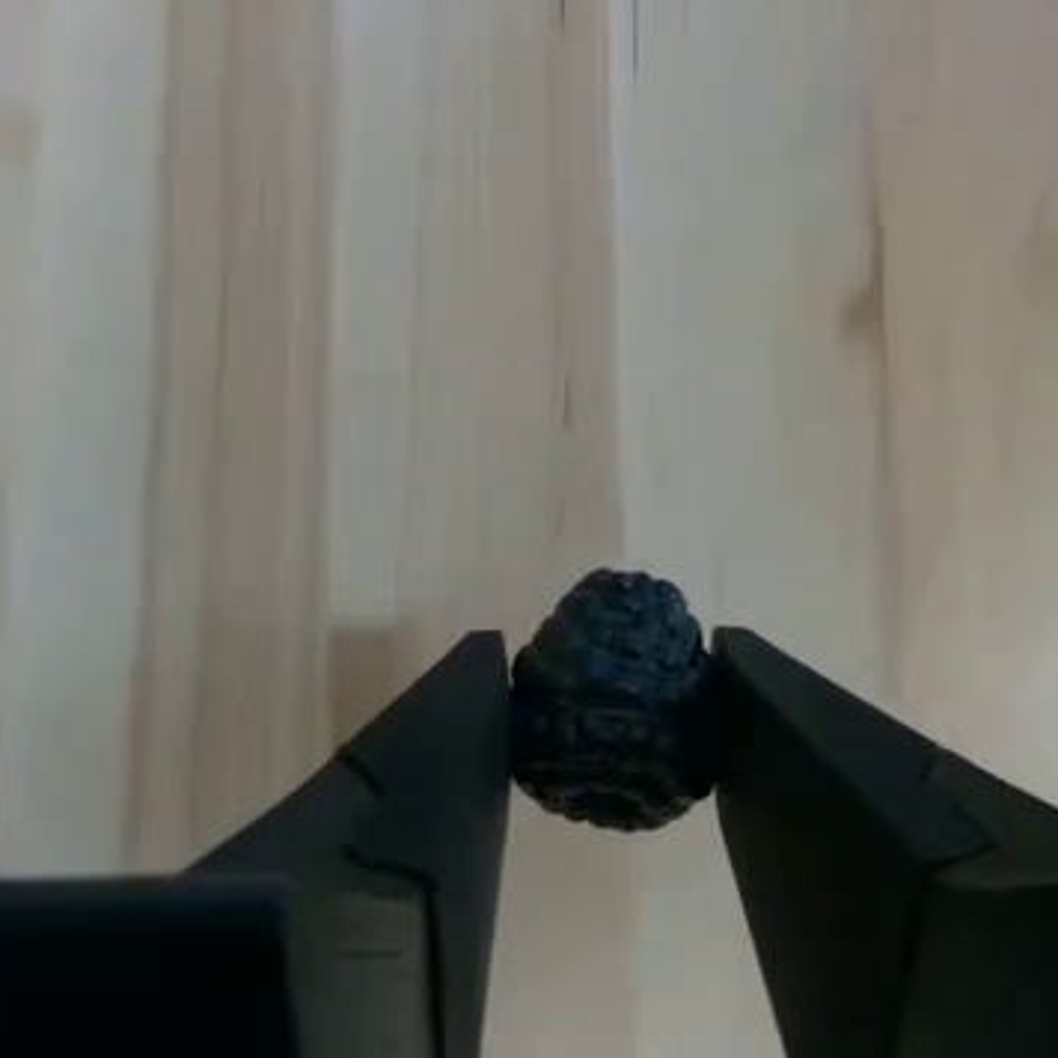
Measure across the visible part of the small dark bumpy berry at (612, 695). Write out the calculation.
Actual size ~ 2.6 cm
Opposite edges: (612, 569), (612, 827)
Size in pixels = 827 - 569 = 258 px
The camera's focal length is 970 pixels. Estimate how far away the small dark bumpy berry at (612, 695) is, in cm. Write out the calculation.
Depth = focal length * actual size / size in pixels = 970 * 2.6 / 258 = 9.8 cm
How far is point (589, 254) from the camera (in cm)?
15.2
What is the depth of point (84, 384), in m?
0.136
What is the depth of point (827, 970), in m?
0.074
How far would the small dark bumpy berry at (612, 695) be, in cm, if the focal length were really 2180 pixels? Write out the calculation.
Depth = focal length * actual size / size in pixels = 2180 * 2.6 / 258 = 22.0 cm
